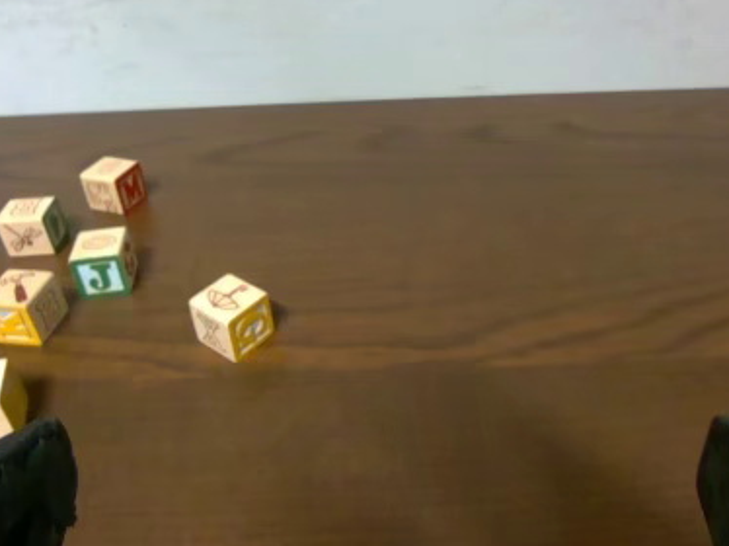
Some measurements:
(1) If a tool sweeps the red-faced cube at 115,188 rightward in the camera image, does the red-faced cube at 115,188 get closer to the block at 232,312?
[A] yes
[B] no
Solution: A
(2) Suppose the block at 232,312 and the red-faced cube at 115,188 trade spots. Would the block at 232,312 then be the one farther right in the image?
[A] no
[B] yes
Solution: A
